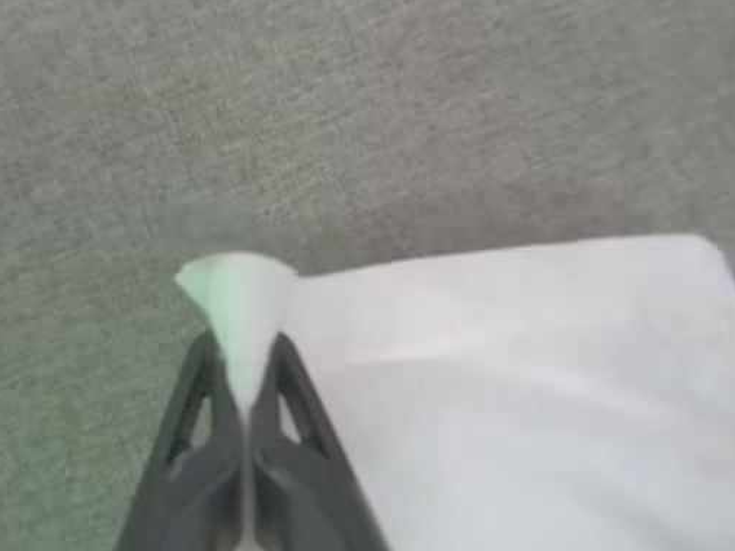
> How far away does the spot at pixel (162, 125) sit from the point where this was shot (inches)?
Approximately 6.1in
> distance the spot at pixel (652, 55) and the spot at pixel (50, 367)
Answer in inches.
Approximately 6.3in
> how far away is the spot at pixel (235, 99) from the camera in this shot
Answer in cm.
Approximately 15.9cm
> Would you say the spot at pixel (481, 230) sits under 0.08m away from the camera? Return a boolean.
False
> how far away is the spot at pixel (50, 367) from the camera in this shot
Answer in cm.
Approximately 14.5cm
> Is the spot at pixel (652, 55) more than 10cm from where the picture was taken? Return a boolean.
True
